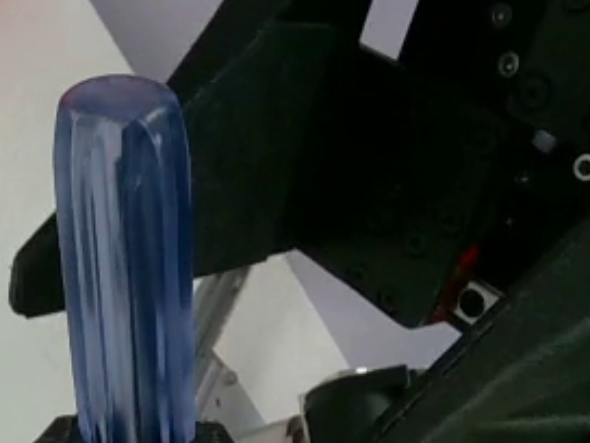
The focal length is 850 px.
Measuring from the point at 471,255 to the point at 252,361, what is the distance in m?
0.52

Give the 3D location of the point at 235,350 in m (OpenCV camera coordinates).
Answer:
(-0.048, 0.103, 0.671)

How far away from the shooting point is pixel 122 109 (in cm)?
10.6

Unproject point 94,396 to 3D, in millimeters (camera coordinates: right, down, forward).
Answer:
(-28, 25, 117)

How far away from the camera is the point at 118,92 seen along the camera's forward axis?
4.34 inches

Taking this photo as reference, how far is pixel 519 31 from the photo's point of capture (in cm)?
18.0

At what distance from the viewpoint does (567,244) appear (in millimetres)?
124

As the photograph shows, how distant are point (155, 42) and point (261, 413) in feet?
1.05

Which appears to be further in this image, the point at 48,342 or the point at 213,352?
the point at 213,352

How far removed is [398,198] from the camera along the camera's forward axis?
190 mm

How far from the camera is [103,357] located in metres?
0.11

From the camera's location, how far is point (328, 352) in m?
0.84

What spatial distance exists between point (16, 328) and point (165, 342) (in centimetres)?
37.5

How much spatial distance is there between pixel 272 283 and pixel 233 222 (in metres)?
0.60

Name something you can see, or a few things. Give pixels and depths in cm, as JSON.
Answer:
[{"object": "blue-handled screwdriver", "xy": [122, 313], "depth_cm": 11.1}]

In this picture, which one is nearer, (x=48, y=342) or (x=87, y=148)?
(x=87, y=148)

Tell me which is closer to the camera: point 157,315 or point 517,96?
point 157,315

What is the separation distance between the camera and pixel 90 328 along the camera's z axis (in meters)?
0.11
